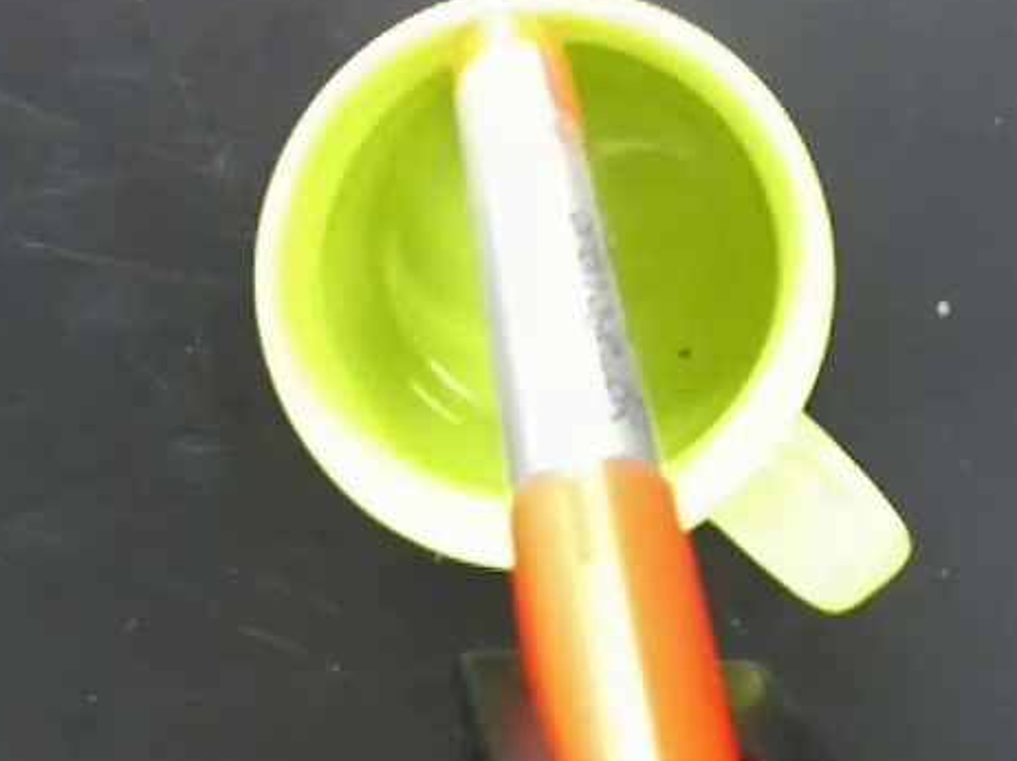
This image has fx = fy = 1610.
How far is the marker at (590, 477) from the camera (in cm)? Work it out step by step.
Real size ~ 1.6 cm
Endpoints: (512, 497), (659, 461)
Size in pixels = sqrt((659 - 512)**2 + (497 - 461)**2) = 151 px
Depth = focal length * real size / size in pixels = 1610 * 1.6 / 151 = 17.1 cm
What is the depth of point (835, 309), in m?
0.32
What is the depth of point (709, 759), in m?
0.15
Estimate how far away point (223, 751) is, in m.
0.38
